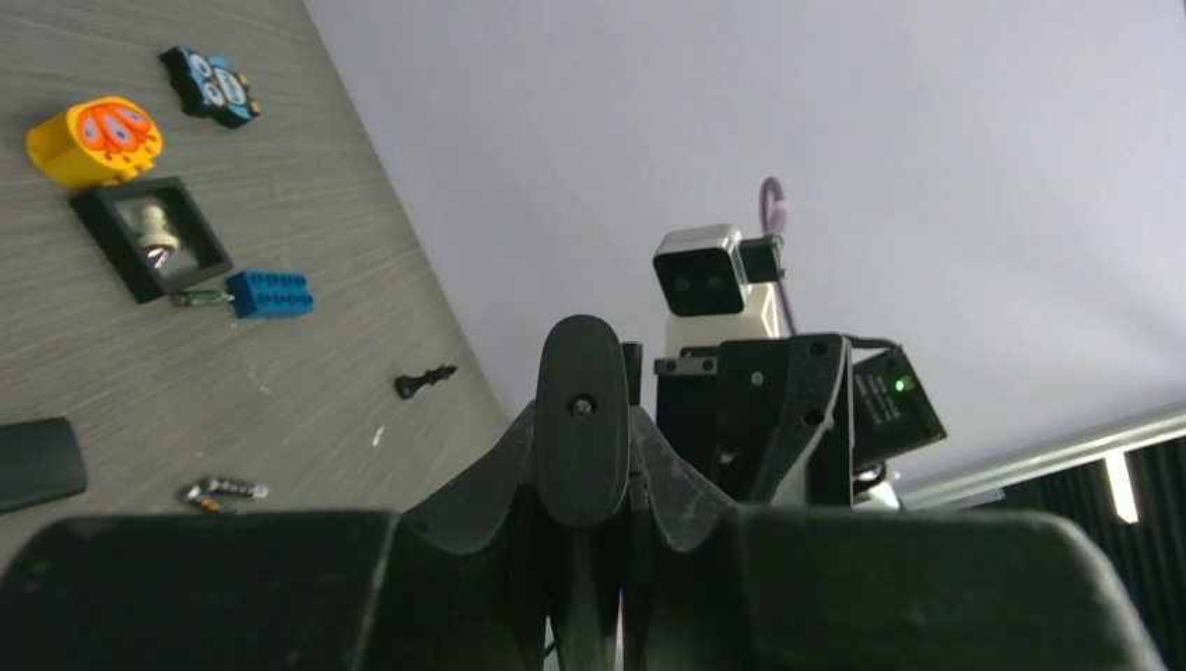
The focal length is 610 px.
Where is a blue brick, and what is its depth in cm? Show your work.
Location: (269, 292)
Endpoints: (231, 294), (309, 294)
Size in pixels = 309 - 231 = 78 px
Actual size ≈ 6.1 cm
Distance = focal length × actual size / size in pixels = 610 × 6.1 / 78 = 47.7 cm
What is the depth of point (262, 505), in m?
0.399
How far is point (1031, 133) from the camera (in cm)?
71.8
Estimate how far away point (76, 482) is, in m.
0.287
